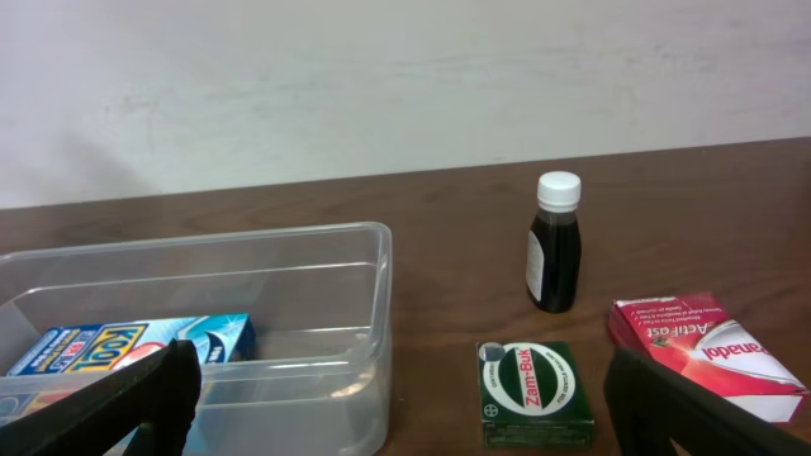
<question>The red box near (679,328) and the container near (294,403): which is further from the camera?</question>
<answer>It's the red box.</answer>
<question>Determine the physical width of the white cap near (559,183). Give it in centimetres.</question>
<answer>It's about 2.8 centimetres across.</answer>
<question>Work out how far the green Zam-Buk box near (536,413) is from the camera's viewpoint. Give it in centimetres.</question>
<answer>That's 23.7 centimetres.</answer>
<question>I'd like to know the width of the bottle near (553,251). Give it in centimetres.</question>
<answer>3.7 centimetres wide.</answer>
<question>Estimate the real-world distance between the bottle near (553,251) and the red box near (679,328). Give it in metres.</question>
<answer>roughly 0.094 metres</answer>
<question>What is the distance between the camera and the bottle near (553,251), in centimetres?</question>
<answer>Estimated at 31.0 centimetres.</answer>
